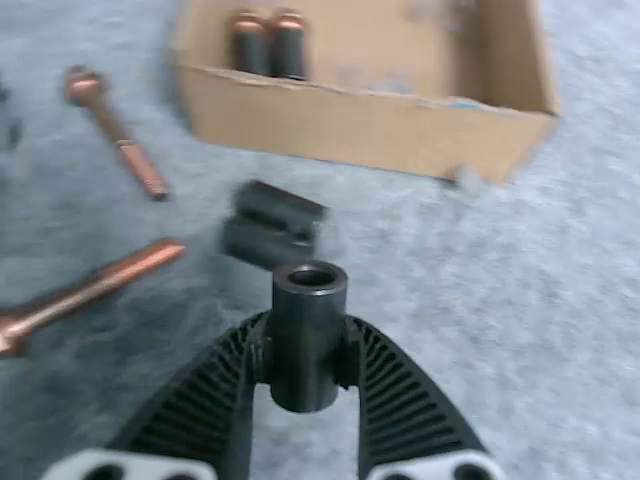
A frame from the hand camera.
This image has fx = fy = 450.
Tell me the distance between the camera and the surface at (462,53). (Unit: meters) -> ~0.260 meters.
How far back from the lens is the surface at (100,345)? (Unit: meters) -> ~0.162 meters.
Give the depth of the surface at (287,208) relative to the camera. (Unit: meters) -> ~0.182 meters.
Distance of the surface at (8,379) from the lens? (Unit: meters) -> ~0.153 meters.
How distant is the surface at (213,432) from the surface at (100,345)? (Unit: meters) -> ~0.101 meters.
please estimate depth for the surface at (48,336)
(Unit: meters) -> ~0.161 meters.
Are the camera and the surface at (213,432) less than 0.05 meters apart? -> No.
